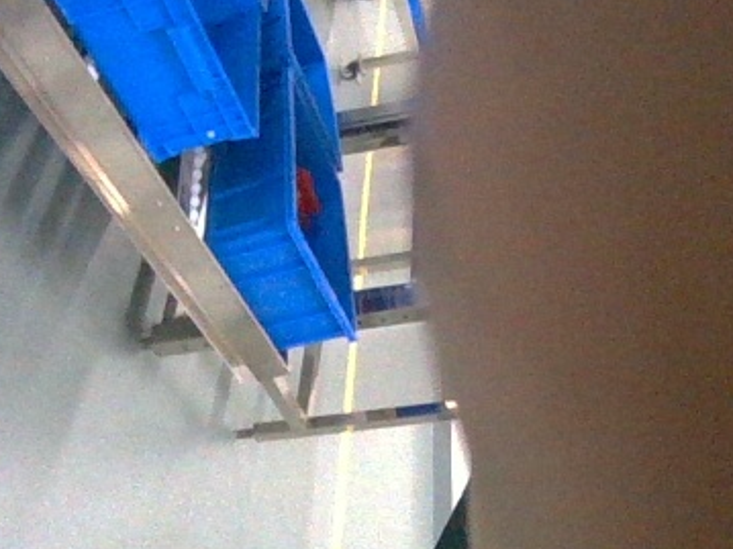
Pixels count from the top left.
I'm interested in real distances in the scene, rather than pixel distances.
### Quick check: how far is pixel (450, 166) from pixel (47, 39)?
114 centimeters

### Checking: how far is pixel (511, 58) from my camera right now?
6 centimeters

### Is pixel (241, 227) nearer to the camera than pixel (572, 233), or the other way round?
pixel (572, 233)

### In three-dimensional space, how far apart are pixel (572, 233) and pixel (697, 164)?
1 centimeter

